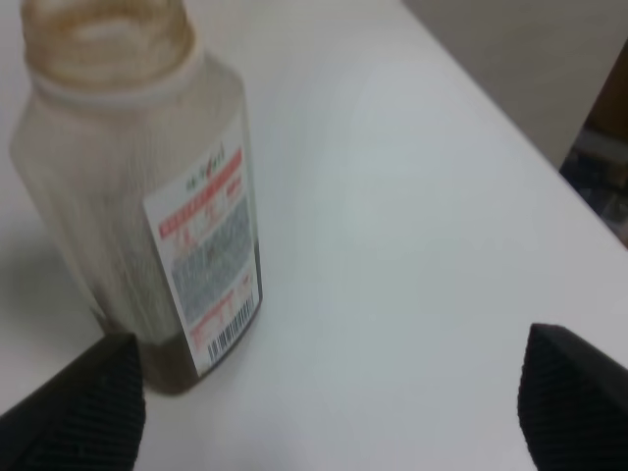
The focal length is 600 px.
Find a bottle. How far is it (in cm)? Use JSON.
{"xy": [131, 147], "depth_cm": 14.0}
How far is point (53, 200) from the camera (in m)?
0.152
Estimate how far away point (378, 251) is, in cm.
28.6
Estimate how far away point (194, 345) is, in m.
0.212
